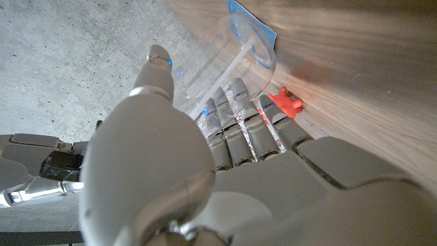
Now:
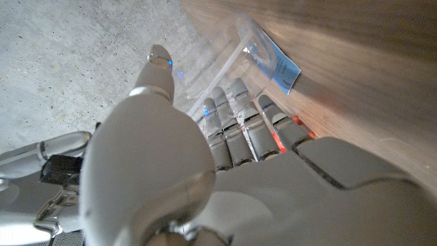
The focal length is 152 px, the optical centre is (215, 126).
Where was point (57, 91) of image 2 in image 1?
[56, 104]
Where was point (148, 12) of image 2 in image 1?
[135, 15]
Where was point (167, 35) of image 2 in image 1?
[156, 35]
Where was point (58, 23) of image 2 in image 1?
[49, 37]
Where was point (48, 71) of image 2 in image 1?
[45, 86]
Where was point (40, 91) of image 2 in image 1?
[40, 107]
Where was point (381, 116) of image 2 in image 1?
[345, 56]
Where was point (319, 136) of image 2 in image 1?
[306, 101]
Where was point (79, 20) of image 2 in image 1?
[69, 31]
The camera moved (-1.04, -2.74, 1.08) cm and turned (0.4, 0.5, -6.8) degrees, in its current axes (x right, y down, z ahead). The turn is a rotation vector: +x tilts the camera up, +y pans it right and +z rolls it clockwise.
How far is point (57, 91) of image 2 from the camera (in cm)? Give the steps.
Same point in image 1: (56, 104)
Lens distortion: small
Without the rotation = (56, 104) rotated by (-0.4, -0.5, 6.8) degrees = (57, 86)
Shift in y = 86 - 91 = -5 px, too small to triangulate
Depth by eye ≈ 67.1 cm
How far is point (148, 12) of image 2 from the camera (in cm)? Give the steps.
Same point in image 1: (135, 15)
Lens distortion: small, but non-square pixels can throw off triangulation
Depth by eye ≈ 61.9 cm
